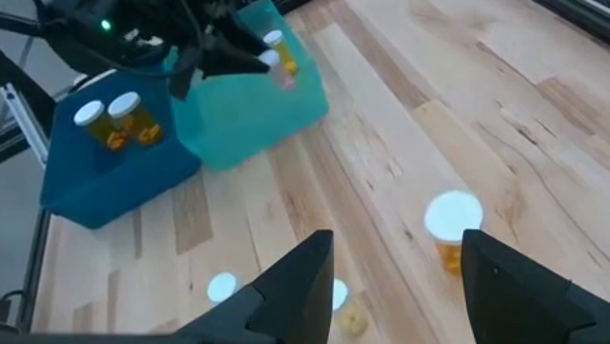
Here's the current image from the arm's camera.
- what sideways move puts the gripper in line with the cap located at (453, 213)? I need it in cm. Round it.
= right by 7
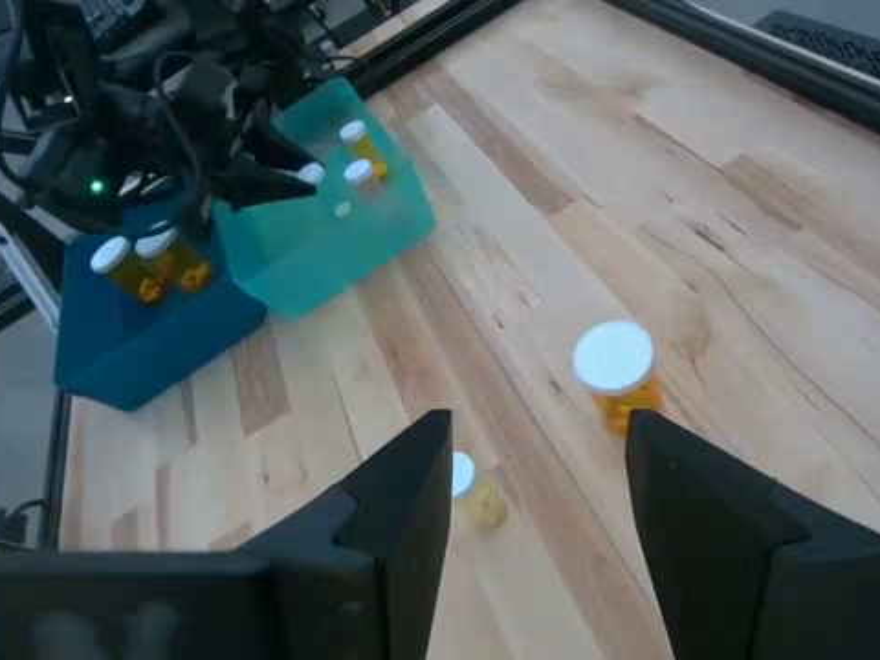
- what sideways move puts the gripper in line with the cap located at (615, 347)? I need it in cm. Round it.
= right by 7
